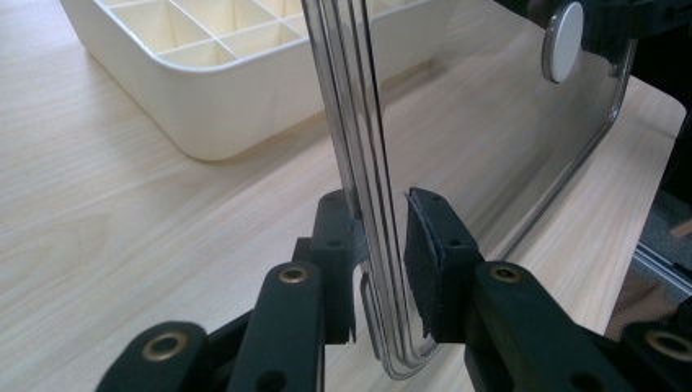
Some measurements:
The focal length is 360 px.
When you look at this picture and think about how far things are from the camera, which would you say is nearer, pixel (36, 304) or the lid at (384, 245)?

the lid at (384, 245)

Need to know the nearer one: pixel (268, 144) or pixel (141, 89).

pixel (141, 89)

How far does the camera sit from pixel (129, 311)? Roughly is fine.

18 cm

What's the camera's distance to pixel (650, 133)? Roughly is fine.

37 cm

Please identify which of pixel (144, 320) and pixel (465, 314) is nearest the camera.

pixel (465, 314)

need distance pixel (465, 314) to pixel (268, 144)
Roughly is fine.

21 cm

